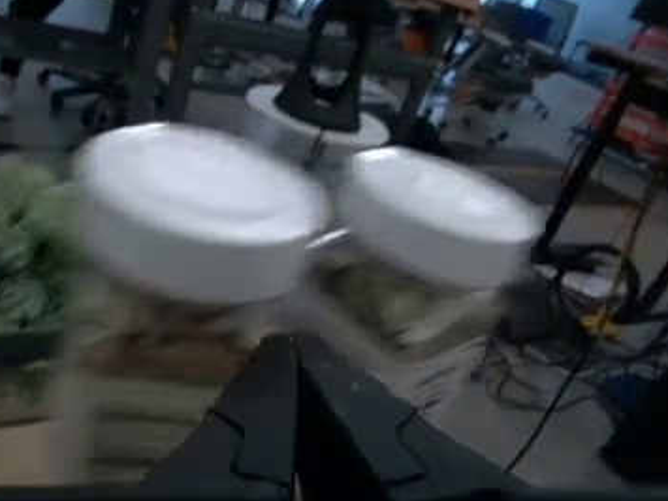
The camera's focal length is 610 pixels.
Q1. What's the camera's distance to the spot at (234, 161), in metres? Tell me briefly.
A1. The spot at (234, 161) appears at a camera distance of 0.121 m.

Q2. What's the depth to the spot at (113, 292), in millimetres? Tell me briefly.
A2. The z-distance from the camera to the spot at (113, 292) is 115 mm.

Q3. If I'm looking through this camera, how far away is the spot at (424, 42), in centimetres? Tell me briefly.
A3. Along the camera's viewing axis, the spot at (424, 42) is 298.4 cm out.

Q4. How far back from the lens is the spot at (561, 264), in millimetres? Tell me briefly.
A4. From where the picture was taken, the spot at (561, 264) is about 2518 mm away.

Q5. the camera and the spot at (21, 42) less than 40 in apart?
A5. No.

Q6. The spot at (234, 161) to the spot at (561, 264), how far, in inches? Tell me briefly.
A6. Measured point to point, the spot at (234, 161) and the spot at (561, 264) are 100.6 in apart.

